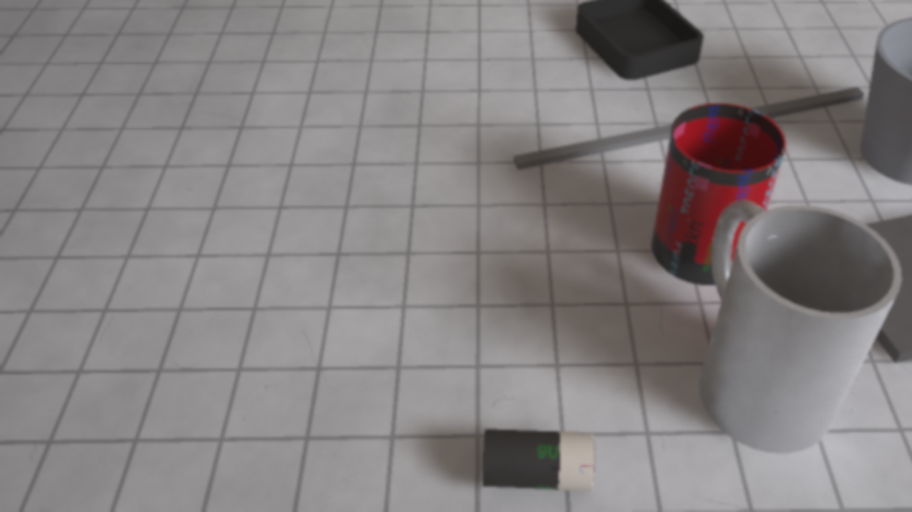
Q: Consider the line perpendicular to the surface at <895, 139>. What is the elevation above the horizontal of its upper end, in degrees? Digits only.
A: 10
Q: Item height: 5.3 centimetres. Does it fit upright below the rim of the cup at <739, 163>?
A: yes
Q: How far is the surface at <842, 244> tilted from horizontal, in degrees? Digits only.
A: 90
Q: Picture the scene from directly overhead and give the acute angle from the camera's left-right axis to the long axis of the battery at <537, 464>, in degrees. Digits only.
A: 5
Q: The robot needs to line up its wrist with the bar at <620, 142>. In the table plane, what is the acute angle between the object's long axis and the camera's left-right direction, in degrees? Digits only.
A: 15
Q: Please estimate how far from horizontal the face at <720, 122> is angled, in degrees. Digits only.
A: 90
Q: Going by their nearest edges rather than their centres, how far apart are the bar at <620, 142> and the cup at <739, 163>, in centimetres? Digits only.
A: 7.2
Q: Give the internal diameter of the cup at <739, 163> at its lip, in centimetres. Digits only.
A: 5.7
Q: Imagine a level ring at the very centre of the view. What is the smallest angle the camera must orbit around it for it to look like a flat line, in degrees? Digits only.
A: 46
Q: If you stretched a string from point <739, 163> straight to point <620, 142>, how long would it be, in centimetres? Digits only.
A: 10.1
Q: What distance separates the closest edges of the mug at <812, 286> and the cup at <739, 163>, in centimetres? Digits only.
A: 0.7
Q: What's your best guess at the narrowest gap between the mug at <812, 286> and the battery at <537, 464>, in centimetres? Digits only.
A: 6.4
